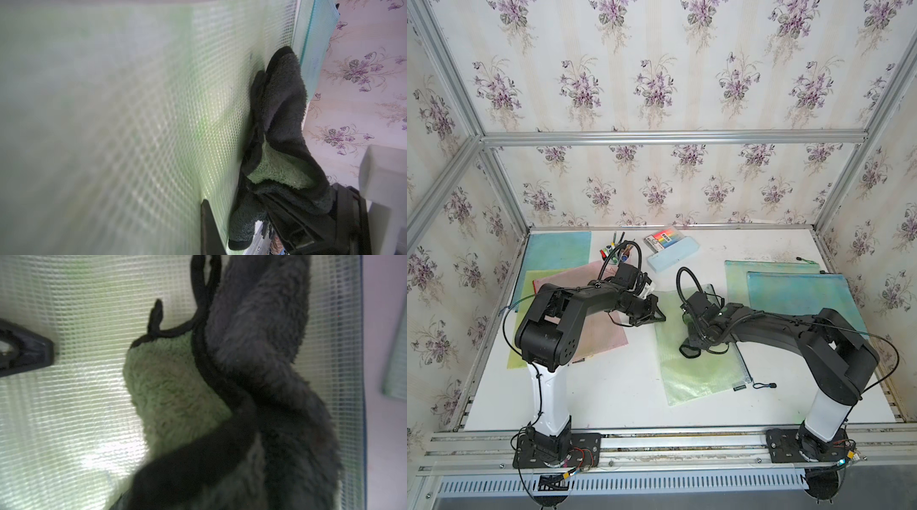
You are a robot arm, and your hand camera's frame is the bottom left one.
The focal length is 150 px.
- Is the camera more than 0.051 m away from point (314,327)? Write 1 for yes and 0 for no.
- 1
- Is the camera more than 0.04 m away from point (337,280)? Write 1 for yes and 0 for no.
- 1
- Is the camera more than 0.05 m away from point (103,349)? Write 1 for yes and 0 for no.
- 1
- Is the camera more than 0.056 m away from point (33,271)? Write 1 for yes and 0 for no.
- 1
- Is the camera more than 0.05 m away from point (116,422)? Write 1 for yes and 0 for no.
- 1
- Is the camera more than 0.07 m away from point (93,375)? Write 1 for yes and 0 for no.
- 1
